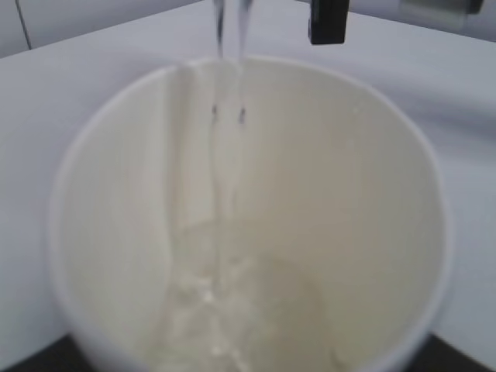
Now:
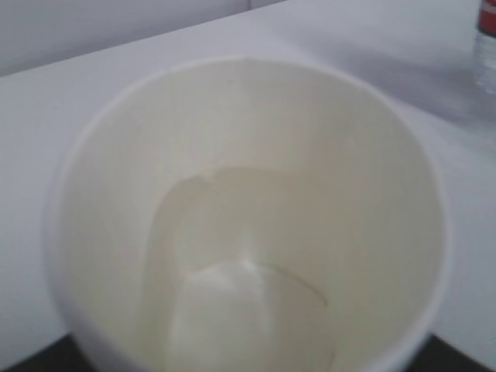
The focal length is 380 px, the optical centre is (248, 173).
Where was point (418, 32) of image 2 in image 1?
[196, 58]
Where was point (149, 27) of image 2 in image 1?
out of view
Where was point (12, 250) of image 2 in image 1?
out of view
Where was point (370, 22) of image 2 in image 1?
[149, 52]
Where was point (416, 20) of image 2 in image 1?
[198, 47]
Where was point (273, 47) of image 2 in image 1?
[26, 87]
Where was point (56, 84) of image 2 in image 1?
out of view
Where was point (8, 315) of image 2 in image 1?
out of view
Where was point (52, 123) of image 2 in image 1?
out of view
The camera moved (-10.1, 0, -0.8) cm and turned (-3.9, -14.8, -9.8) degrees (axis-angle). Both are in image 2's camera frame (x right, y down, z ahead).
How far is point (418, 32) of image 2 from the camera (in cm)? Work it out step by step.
Same point in image 1: (196, 58)
Lens distortion: small
Corrected for the turn = (196, 58) rotated by (3.9, 14.8, 9.8) degrees = (317, 30)
Disparity in x = 317 - 418 = -101 px
Pixels from centre = 317 - 248 = 69 px
Depth = (focal length * move right - pixels from centre * move ahead) / disparity = (380 * (-10.1) - 69 * (-0.8)) / (-101) = (-3838 - (-55.2)) / (-101) = -3782.8 / (-101) = 37.5 cm
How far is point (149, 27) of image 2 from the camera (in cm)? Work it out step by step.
Same point in image 1: out of view, so can't triangulate
Depth by eye ~ 34.8 cm
